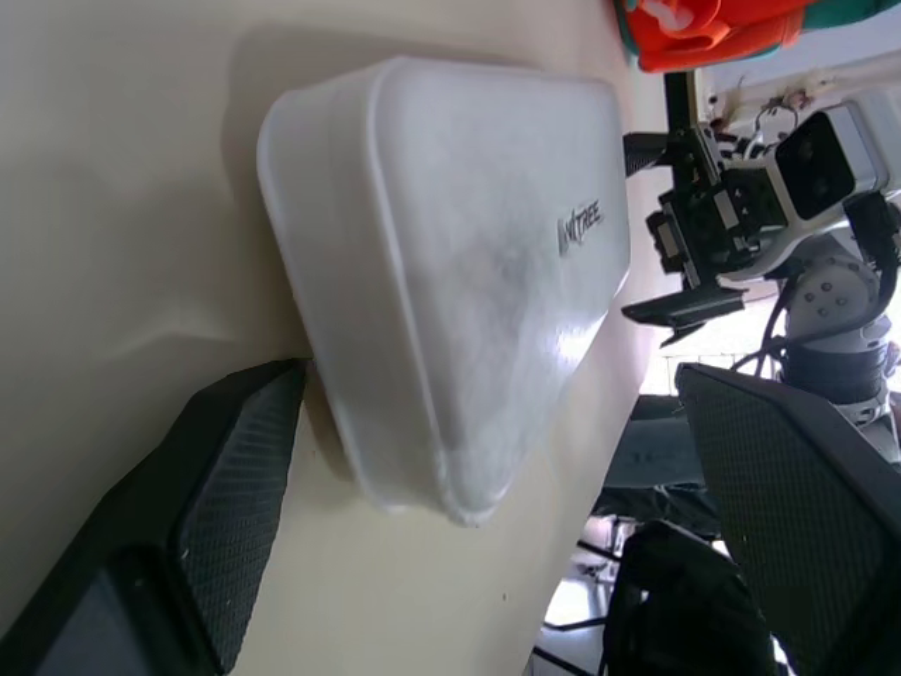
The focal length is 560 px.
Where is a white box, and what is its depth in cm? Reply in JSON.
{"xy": [445, 197], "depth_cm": 8.3}
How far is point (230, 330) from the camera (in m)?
0.09
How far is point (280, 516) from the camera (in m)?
0.09
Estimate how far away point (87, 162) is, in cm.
7.0
